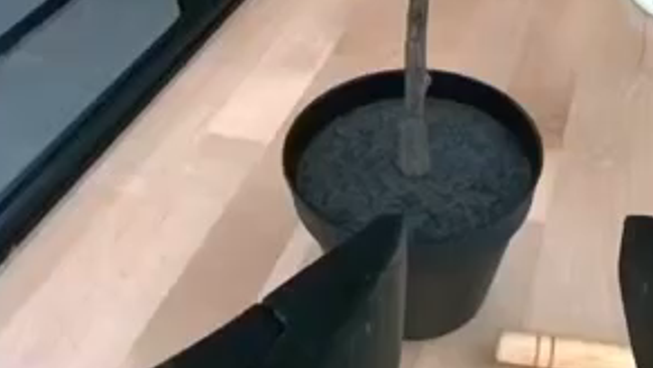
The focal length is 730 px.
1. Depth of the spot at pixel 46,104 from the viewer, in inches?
77.8
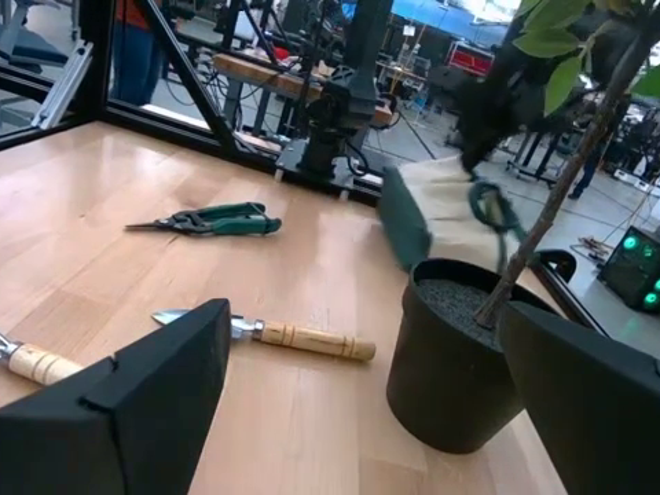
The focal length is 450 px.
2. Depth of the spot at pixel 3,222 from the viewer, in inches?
14.7
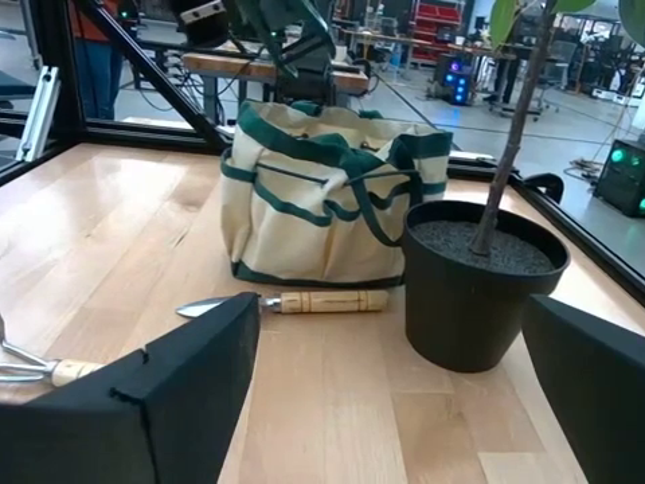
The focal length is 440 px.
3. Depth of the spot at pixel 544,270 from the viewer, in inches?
11.5
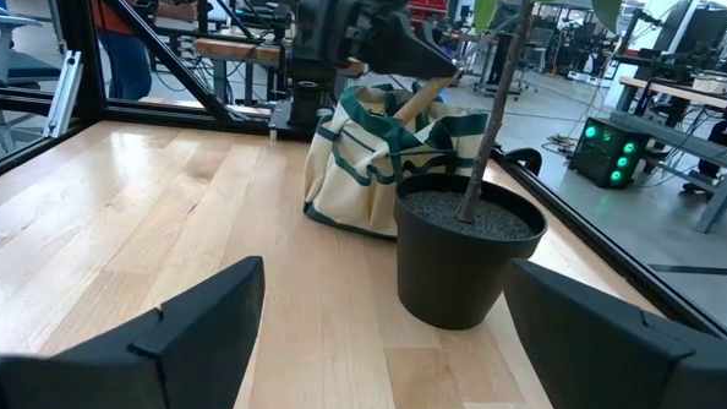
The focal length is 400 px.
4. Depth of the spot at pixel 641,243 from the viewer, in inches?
91.8
